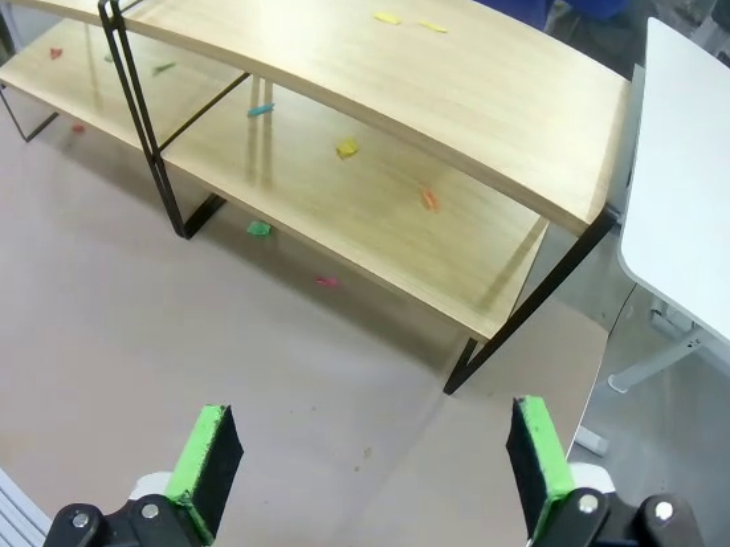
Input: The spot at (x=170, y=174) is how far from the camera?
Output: Roughly 26 in.
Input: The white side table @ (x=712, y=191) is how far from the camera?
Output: Roughly 32 in.
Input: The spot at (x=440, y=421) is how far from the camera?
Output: Roughly 21 in.
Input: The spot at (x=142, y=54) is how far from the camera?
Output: Roughly 22 in.
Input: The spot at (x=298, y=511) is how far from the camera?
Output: Roughly 18 in.
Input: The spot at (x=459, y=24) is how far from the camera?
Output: Roughly 13 in.
